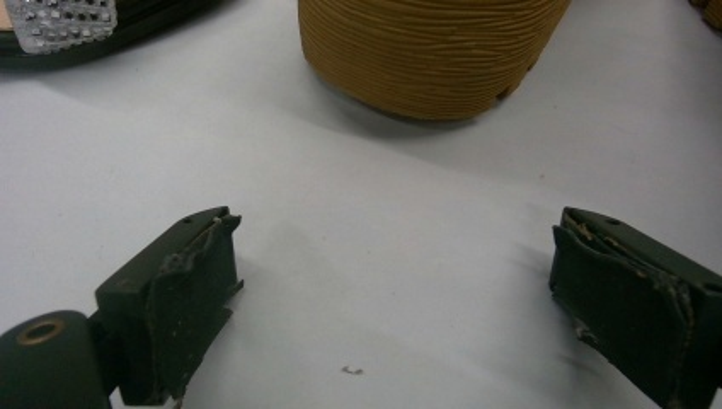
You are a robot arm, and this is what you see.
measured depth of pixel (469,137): 127 millimetres
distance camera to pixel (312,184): 118 millimetres
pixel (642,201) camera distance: 114 millimetres
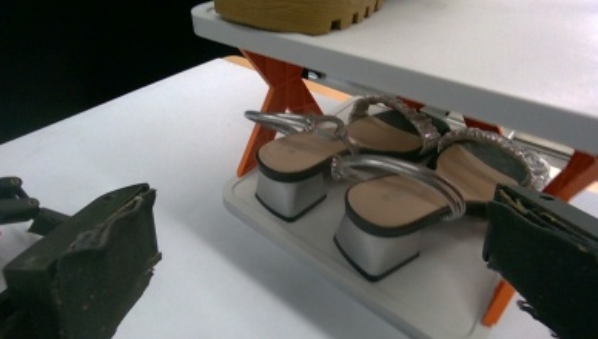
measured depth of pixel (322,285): 253 millimetres
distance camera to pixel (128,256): 73 millimetres
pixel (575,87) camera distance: 127 millimetres
